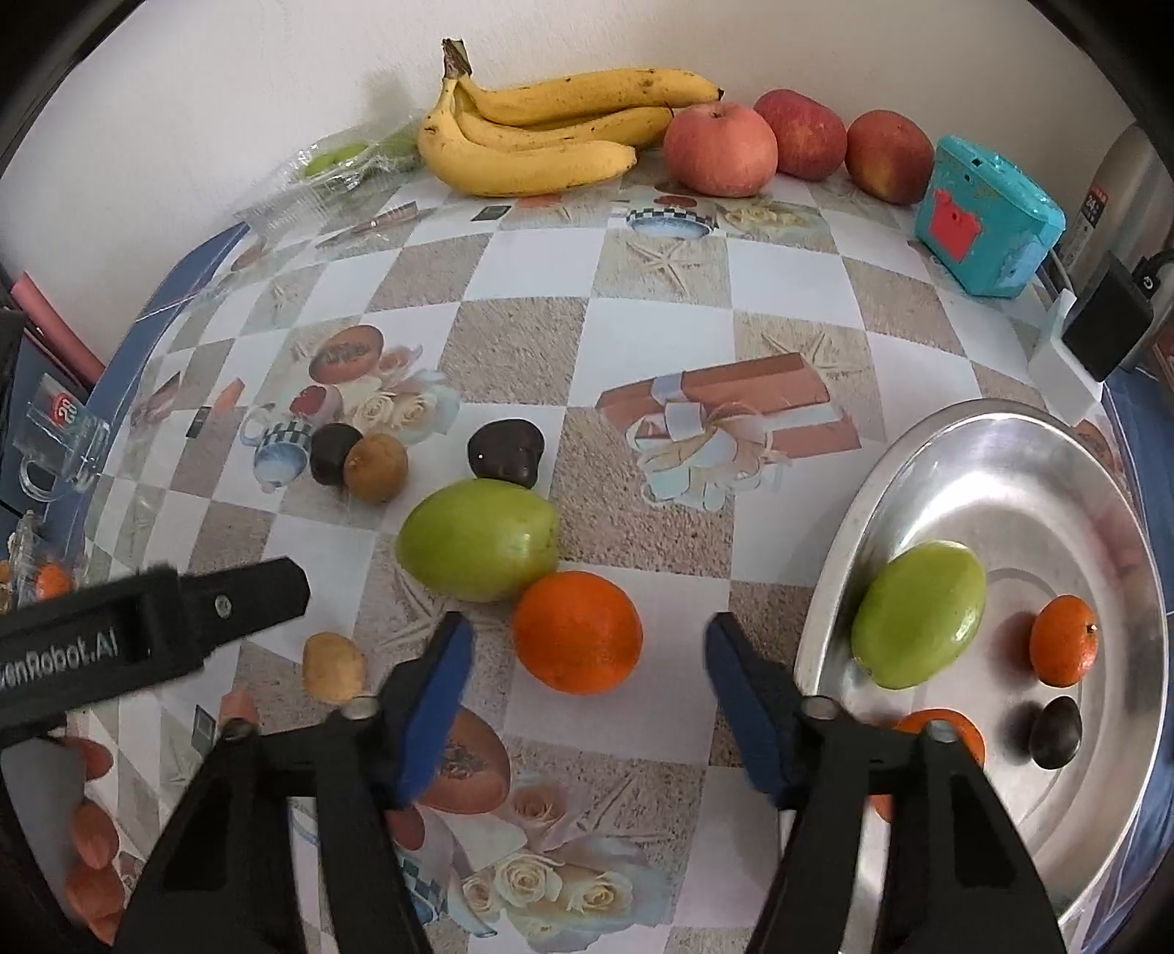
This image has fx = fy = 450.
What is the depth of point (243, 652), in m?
0.152
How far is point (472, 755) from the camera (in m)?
0.129
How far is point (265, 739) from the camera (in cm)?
6.3
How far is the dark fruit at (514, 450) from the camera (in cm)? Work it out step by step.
Actual size ≈ 2.6 cm
Edge pixels: (469, 440), (540, 457)
Size in pixels = √((540 − 469)² + (457 − 440)²) = 73 px
Distance from the camera = focal length × actual size ÷ size in pixels = 450 × 2.6 ÷ 73 = 16.0 cm
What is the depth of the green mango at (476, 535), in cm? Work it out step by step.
Actual size ≈ 3.6 cm
Edge pixels: (476, 478), (476, 602)
Size in pixels = 602 − 478 = 124 px
Distance from the camera = focal length × actual size ÷ size in pixels = 450 × 3.6 ÷ 124 = 13.1 cm
